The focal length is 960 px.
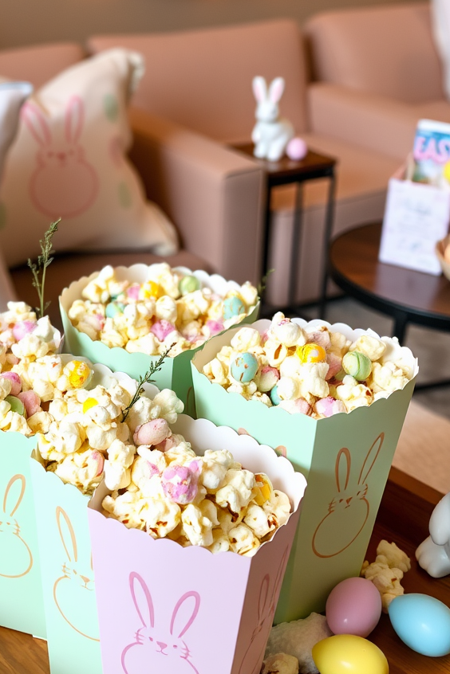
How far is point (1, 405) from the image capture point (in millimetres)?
828

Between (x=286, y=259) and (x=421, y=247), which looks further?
(x=286, y=259)

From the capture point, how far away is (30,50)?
7.53 feet

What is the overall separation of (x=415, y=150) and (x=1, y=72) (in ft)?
3.26

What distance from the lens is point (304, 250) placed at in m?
2.37

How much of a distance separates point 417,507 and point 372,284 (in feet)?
2.30

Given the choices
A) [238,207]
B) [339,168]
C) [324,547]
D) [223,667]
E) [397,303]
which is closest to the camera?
[223,667]

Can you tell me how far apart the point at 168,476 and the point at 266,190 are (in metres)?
1.50

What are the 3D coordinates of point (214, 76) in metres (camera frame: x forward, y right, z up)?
(2.66, -0.03, 0.73)

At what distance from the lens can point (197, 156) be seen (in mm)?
2116

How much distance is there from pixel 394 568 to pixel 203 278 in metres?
0.37

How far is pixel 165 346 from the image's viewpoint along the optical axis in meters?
0.95

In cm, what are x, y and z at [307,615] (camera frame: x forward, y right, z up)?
(98, 8, -27)

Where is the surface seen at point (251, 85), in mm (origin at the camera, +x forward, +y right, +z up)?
(2742, 78, 727)

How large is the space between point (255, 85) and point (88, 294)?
4.28ft

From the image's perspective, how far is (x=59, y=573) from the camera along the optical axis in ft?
2.68

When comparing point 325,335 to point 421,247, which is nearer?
point 325,335

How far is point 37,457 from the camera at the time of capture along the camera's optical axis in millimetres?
784

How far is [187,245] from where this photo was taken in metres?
2.21

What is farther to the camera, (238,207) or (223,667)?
(238,207)

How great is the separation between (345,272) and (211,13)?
1.43 m

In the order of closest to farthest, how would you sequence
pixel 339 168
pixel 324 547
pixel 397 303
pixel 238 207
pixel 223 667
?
1. pixel 223 667
2. pixel 324 547
3. pixel 397 303
4. pixel 238 207
5. pixel 339 168

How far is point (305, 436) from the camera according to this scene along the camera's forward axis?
0.83m
